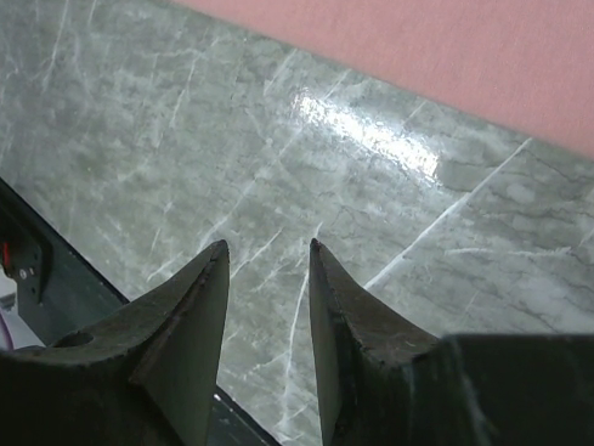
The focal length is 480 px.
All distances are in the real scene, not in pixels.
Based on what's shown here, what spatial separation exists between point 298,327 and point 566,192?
153mm

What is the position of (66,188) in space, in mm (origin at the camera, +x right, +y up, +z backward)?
(-192, 28, -389)

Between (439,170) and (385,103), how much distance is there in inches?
1.46

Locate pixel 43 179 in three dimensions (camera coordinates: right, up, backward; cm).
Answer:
(-22.3, 3.8, -40.9)

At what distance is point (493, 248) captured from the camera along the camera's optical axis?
0.195m

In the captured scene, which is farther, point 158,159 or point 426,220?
point 158,159

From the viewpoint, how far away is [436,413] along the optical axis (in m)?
0.038

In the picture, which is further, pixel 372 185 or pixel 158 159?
pixel 158 159

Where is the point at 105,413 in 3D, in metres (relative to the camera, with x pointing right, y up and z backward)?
(-0.022, -0.022, -0.055)

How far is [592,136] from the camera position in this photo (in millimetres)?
162

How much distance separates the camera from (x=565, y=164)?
17.2cm

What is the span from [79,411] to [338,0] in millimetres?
192

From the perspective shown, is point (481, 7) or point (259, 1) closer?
point (481, 7)

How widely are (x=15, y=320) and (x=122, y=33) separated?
1.183 ft

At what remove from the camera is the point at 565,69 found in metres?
0.160

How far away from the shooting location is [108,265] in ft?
1.233

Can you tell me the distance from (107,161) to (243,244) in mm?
138

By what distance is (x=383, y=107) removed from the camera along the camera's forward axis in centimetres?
20.8

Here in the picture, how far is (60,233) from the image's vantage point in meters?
0.413

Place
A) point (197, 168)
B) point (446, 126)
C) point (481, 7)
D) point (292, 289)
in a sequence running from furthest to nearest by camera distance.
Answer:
point (197, 168)
point (292, 289)
point (446, 126)
point (481, 7)

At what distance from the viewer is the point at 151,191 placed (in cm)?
32.0

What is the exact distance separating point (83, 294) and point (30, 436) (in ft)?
1.300

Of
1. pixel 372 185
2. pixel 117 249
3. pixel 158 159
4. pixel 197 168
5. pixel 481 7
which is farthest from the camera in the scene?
pixel 117 249
